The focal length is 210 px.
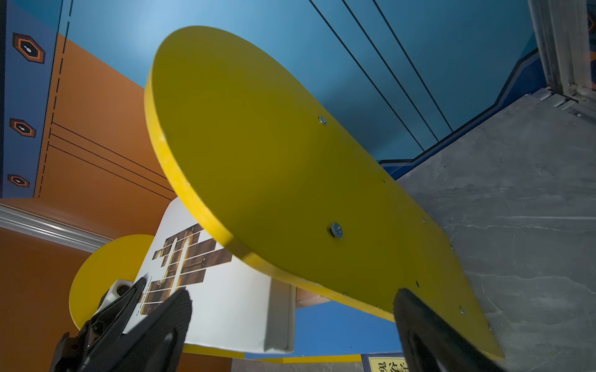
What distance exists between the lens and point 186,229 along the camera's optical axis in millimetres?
260

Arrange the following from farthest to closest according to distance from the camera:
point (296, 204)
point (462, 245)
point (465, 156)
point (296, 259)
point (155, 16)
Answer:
point (465, 156)
point (462, 245)
point (155, 16)
point (296, 204)
point (296, 259)

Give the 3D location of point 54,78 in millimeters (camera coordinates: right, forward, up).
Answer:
(-466, 410, 188)

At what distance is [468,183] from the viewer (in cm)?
45.7

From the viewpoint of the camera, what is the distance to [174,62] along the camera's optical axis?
4.49 inches

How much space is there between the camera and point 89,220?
69.2 cm

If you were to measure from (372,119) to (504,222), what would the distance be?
0.309 m

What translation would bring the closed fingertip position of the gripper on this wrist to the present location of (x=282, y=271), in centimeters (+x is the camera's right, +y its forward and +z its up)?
(-0.3, 0.6, 0.9)

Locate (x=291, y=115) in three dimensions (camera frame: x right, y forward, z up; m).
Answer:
(0.001, 0.183, 0.053)

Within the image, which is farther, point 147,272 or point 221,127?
point 147,272

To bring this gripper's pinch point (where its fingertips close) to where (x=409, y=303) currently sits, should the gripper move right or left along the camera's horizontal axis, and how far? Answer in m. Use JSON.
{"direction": "right", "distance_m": 0.048}

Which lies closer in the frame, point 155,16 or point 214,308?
point 214,308

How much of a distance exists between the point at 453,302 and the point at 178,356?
315mm

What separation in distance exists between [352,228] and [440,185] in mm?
456

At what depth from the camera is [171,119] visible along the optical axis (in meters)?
0.095

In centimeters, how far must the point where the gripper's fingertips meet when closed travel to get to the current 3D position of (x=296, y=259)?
1.9

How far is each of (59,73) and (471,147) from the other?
883 mm

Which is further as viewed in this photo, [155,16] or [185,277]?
[155,16]

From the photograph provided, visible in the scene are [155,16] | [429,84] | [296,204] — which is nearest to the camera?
[296,204]

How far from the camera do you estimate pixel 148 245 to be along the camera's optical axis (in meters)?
0.489

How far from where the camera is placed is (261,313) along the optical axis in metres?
0.128

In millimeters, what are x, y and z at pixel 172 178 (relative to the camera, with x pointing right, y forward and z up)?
(-51, 90, 1)

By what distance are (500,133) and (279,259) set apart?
59.6 cm

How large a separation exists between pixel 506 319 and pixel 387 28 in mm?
494

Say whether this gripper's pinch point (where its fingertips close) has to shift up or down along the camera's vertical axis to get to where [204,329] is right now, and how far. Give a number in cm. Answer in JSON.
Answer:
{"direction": "down", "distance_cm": 5.2}

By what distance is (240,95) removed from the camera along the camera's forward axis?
0.142 metres

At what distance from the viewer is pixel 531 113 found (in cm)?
42.8
